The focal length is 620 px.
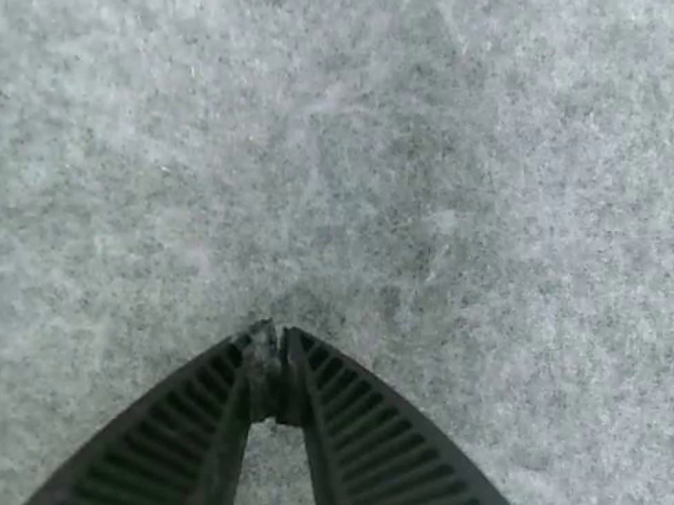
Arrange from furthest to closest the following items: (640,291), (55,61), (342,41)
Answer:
(640,291), (342,41), (55,61)

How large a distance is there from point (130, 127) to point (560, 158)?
118mm

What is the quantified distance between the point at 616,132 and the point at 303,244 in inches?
4.11

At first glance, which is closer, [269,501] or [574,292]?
[269,501]

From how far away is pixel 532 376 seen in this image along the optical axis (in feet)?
0.56

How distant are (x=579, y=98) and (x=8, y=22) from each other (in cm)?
15.1

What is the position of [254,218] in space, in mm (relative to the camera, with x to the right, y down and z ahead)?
(-20, -8, 147)

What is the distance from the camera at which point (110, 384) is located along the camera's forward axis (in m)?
0.13

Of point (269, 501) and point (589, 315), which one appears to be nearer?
point (269, 501)

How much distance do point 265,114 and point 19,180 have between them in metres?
0.06

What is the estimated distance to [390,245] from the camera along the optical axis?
159 millimetres

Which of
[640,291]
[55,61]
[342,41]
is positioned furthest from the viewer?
[640,291]

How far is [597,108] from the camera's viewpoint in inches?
7.32

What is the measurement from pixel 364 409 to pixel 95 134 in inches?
3.35

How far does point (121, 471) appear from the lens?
0.09 m

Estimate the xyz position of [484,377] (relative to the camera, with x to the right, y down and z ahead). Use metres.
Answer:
(0.039, 0.033, 0.165)

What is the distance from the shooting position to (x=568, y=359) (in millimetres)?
175

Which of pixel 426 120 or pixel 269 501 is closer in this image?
pixel 269 501

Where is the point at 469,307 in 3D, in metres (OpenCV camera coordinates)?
(0.035, 0.015, 0.165)

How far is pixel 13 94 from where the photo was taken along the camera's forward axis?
0.437 ft

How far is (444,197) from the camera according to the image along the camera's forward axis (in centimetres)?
16.5

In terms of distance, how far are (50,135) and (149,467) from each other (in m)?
0.08

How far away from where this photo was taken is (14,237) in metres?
0.13
